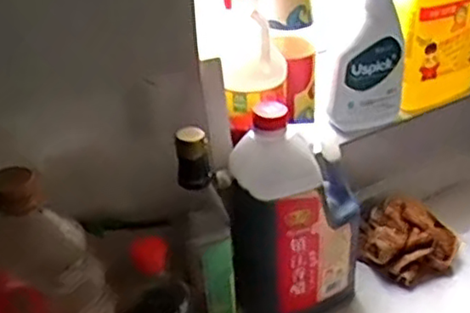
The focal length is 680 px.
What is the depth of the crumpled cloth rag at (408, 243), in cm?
91.0
